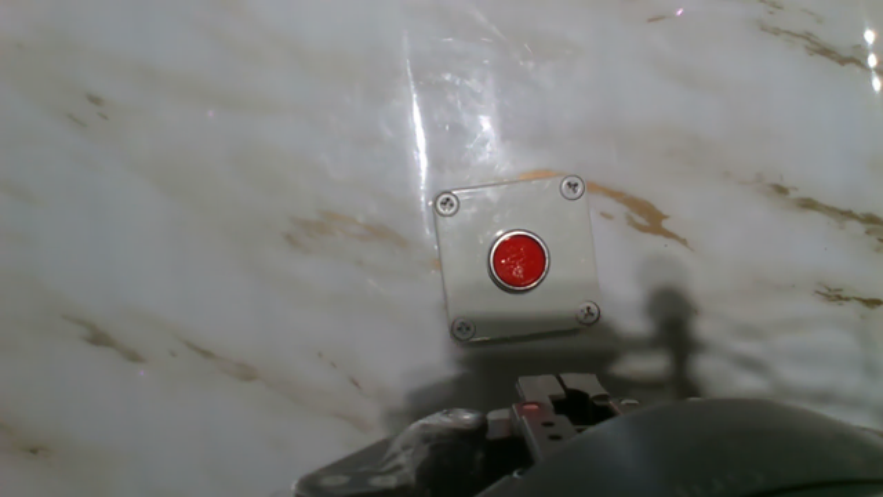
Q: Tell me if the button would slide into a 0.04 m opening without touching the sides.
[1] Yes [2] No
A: [1] Yes
